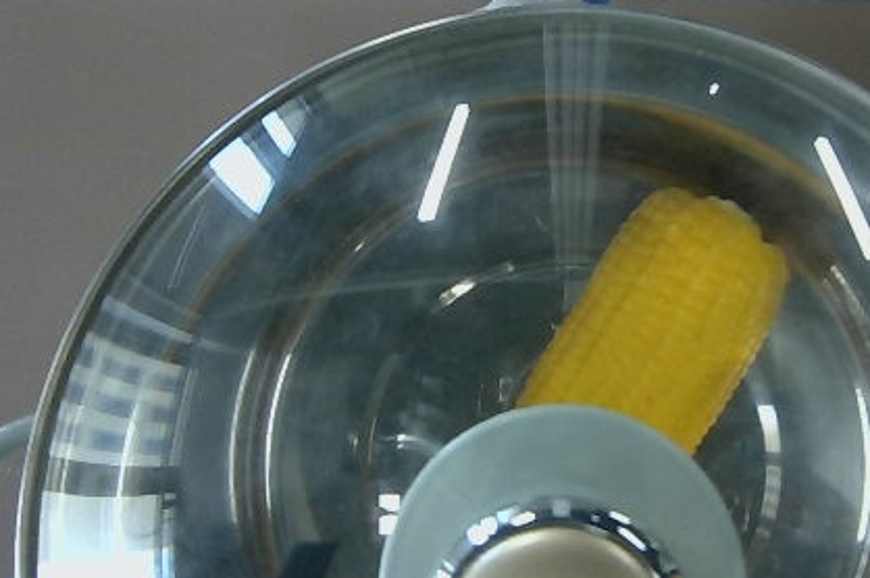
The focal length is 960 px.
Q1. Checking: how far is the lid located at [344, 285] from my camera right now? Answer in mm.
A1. 285 mm

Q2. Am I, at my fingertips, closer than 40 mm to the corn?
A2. No

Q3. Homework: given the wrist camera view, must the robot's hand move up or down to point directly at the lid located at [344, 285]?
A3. Up

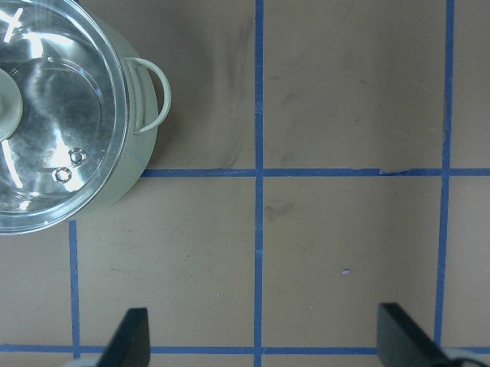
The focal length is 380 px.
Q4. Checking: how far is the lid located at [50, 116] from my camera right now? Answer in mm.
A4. 405 mm

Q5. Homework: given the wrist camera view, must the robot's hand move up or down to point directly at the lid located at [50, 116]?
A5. Up

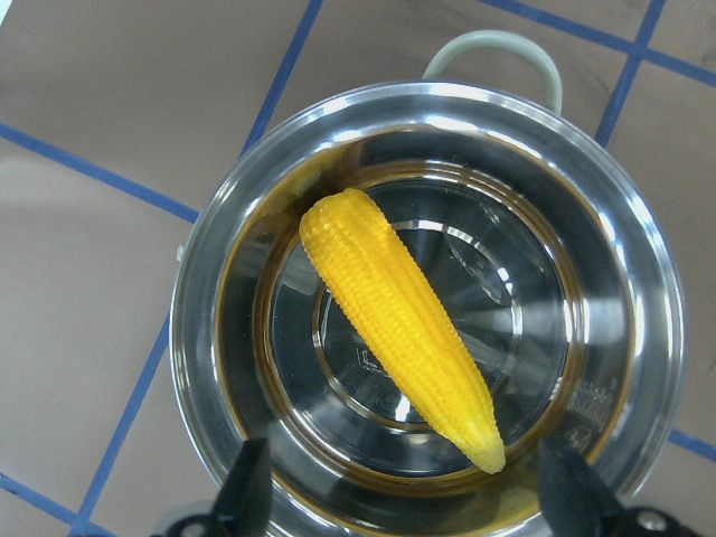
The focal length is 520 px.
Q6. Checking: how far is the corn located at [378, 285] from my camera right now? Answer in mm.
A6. 283 mm

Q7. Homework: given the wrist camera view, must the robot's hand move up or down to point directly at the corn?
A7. Up

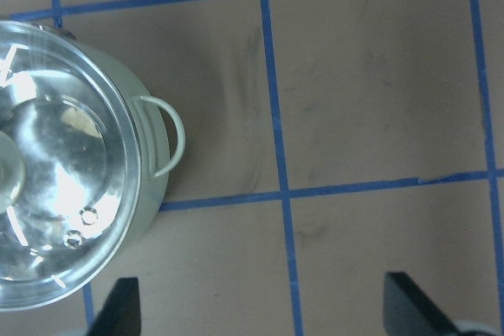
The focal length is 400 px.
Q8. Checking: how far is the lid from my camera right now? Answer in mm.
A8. 400 mm

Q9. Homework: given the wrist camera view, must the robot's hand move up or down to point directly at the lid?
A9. Up

